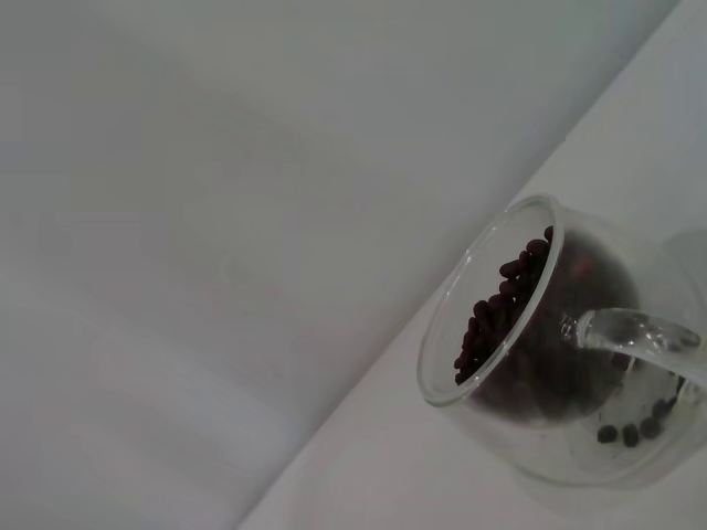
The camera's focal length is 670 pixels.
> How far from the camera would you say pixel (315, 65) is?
approx. 48.9 centimetres
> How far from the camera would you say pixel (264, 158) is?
approx. 53.6 centimetres
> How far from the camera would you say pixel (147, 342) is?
approx. 64.6 centimetres
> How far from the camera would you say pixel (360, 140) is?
approx. 51.8 centimetres
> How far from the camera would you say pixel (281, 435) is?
approx. 69.8 centimetres
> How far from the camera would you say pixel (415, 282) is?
approx. 58.4 centimetres
